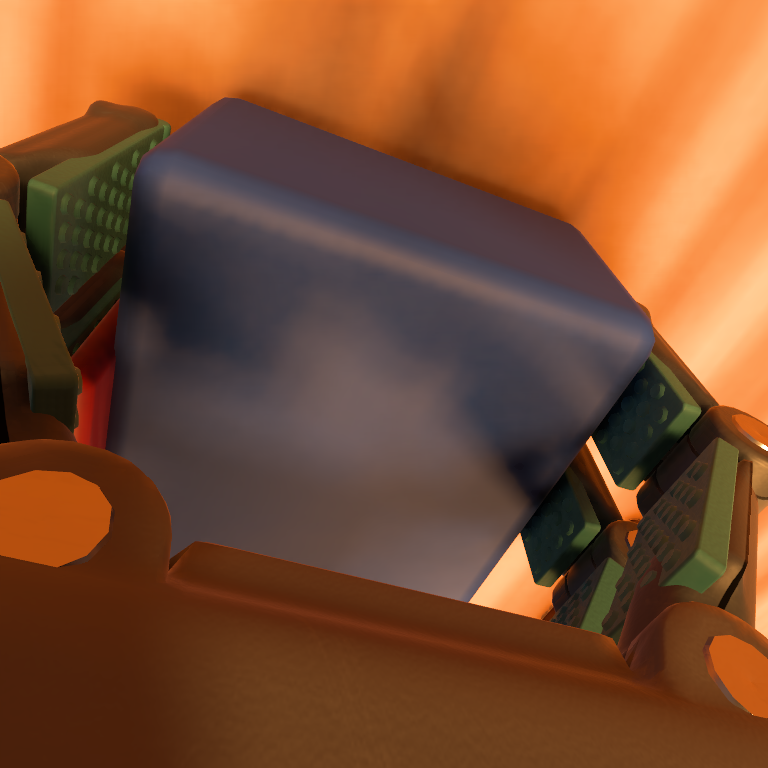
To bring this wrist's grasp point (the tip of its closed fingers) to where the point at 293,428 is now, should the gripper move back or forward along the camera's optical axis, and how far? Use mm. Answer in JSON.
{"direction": "back", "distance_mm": 21}

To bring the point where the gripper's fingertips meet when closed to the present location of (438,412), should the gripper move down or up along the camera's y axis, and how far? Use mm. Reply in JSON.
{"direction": "down", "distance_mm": 18}

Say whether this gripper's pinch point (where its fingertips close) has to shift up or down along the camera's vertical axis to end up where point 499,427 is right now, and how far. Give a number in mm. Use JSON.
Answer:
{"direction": "down", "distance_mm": 21}

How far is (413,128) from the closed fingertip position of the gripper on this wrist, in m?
0.051

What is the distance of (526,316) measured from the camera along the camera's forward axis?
0.309 ft

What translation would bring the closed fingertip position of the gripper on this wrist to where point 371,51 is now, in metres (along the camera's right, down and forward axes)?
(0.003, -0.061, 0.001)

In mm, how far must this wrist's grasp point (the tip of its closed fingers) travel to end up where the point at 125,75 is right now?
78

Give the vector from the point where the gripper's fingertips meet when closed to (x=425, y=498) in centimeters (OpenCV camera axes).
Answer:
(1.4, 3.6, -1.1)

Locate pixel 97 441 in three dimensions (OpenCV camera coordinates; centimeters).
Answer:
(-5.2, 1.0, 10.5)

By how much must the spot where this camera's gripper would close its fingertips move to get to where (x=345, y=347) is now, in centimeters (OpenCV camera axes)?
(-0.1, 0.7, -3.1)

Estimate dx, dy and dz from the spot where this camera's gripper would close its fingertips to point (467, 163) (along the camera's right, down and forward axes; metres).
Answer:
(0.026, -0.041, 0.015)

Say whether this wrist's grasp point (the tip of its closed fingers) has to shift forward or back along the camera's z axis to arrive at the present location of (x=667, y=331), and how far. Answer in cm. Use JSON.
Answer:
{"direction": "forward", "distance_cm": 4.2}

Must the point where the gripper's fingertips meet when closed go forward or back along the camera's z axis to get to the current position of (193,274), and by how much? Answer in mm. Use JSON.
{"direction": "back", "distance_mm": 39}

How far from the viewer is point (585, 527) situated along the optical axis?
0.363 ft

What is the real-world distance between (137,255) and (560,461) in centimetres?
8.3

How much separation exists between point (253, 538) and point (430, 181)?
0.084 m

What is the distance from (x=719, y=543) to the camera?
2.58 inches

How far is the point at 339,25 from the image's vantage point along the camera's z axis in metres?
0.126

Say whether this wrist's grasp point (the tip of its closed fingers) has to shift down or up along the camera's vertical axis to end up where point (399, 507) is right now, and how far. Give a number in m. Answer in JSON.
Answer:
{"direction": "down", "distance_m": 0.038}

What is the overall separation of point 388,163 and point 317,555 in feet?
0.279
